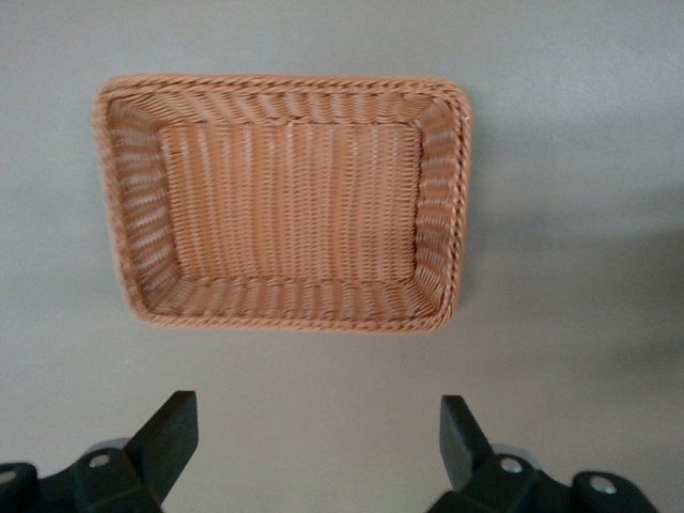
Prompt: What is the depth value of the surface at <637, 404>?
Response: 20.4 inches

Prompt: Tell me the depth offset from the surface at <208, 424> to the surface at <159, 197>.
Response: -3.9 inches

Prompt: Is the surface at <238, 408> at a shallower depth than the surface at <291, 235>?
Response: no

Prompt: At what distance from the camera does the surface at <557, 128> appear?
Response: 16.7 inches

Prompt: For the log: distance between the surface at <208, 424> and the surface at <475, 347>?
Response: 14.1 inches

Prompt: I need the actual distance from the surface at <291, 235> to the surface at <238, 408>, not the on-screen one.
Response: 9.6 inches

